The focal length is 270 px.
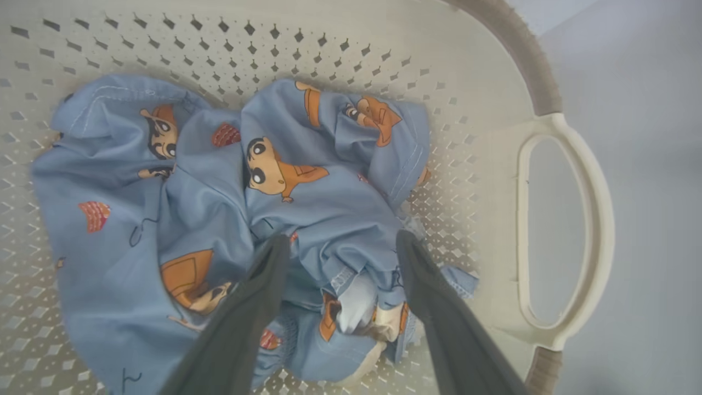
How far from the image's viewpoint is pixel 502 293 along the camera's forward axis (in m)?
0.150

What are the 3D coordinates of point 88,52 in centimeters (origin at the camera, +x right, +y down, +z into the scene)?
(-13.4, -8.1, 12.7)

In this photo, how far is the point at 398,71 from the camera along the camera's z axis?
0.518ft

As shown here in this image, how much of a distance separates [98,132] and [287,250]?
0.455ft

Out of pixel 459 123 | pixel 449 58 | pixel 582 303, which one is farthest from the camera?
pixel 459 123

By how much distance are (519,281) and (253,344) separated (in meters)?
0.137

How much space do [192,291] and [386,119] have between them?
147 millimetres

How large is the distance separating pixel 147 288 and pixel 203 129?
95 millimetres

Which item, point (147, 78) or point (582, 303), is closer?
point (582, 303)

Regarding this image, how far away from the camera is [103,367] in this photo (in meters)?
0.130

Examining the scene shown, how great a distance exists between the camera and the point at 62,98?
0.456ft

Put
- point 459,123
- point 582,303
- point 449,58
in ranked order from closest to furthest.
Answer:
point 582,303, point 449,58, point 459,123

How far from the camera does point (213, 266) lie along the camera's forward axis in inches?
5.50

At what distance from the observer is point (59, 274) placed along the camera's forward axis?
0.143 meters

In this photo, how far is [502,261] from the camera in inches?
5.98

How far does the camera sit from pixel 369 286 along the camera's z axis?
146mm

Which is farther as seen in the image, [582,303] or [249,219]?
[249,219]

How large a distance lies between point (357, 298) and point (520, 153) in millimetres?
115

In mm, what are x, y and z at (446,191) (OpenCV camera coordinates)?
(67, -14, 190)

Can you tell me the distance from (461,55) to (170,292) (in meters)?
0.190

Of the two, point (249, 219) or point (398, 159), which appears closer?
point (249, 219)

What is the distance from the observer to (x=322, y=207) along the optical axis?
0.524 feet

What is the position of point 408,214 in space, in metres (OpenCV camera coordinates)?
(0.043, 0.002, 0.208)
